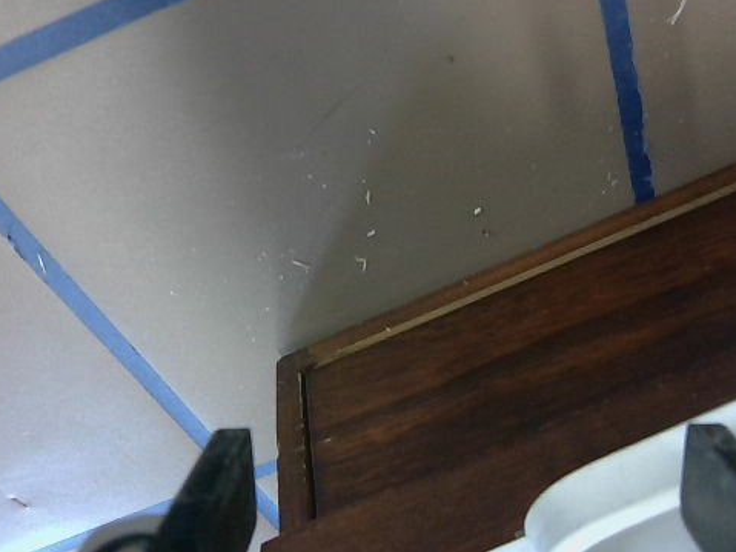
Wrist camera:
Distance (the point at x=414, y=79, the point at x=512, y=288) (cm) = 10.0
point-to-point distance the point at x=152, y=248–the point at x=326, y=451 (cm) = 10.7
straight-line distance the point at x=673, y=546 to the point at x=59, y=42 (cm) = 24.4
extra depth of the point at x=326, y=451 over the point at x=192, y=475 (cm) = 16.4
sensor-to-point at x=152, y=248 distance (cm) = 29.4
farther-by the point at x=414, y=79 vs the point at x=673, y=546 (cm) = 6.6
